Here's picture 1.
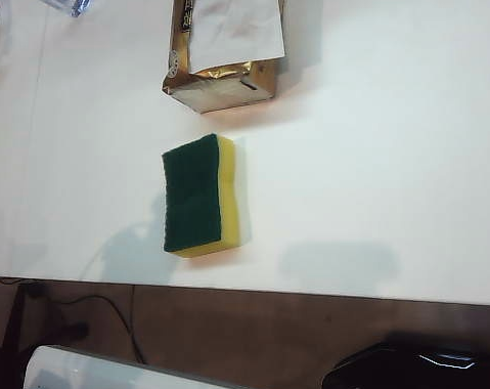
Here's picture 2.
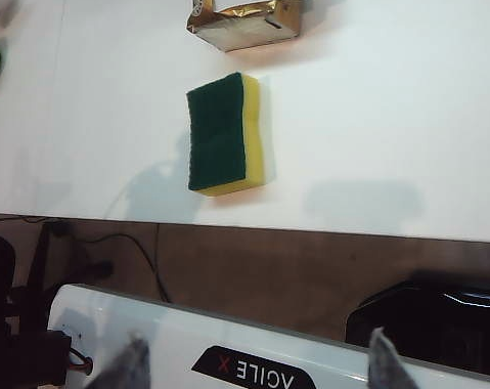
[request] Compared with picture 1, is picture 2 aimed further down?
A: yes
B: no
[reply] A
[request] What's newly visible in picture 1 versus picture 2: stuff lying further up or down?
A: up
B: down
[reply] A
